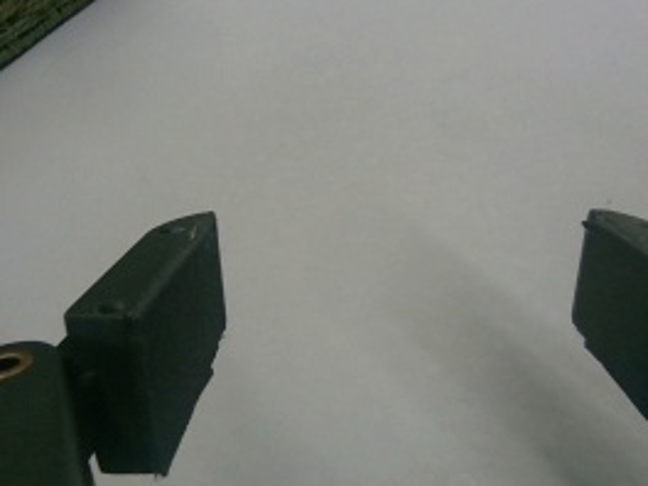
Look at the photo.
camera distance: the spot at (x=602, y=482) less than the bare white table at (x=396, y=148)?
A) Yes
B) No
A
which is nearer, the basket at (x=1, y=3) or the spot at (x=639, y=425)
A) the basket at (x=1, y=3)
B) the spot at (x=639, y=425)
B
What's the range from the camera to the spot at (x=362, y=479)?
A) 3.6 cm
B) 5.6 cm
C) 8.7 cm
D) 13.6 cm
D
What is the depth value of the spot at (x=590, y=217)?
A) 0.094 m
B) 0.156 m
A
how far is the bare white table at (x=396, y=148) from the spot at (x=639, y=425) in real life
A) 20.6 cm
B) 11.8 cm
B
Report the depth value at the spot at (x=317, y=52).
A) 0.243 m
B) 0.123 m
A
